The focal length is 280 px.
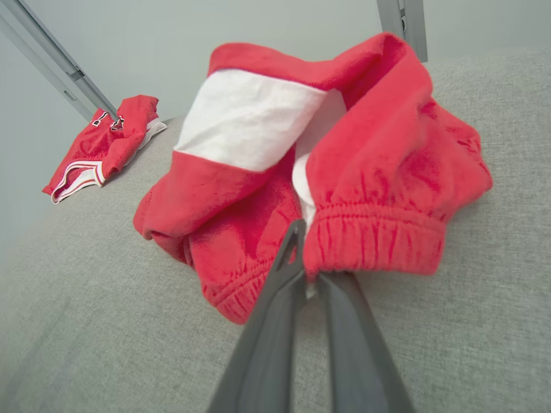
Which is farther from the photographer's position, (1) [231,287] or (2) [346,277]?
(1) [231,287]

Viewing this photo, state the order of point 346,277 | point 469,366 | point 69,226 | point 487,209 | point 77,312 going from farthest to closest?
point 69,226
point 77,312
point 487,209
point 469,366
point 346,277

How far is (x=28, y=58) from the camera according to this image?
0.84 m

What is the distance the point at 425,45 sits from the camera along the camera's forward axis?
0.52m

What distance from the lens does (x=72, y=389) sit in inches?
7.67

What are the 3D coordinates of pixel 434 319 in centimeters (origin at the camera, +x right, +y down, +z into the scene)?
(6.8, 4.8, 11.4)

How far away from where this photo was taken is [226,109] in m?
0.12

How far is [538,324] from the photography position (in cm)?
9.6

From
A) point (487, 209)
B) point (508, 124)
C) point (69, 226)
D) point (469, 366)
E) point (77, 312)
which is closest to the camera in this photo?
point (469, 366)

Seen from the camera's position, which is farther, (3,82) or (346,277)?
(3,82)

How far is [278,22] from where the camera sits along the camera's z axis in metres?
0.60

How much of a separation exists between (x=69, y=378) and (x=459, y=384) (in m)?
0.24

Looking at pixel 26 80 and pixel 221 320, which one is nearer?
pixel 221 320

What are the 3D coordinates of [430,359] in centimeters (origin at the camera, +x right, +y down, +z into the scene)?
(6.2, 6.1, 10.7)

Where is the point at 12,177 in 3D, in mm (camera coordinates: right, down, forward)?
(-720, -80, 813)

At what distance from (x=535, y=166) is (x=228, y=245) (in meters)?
0.17

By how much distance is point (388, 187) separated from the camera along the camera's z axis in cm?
8.0

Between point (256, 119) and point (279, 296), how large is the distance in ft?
0.25

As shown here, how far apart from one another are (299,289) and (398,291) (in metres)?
0.08

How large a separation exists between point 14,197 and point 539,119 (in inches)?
43.31

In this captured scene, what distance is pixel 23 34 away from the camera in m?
0.83

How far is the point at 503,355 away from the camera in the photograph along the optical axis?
0.316 feet

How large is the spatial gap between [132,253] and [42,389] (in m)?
0.11
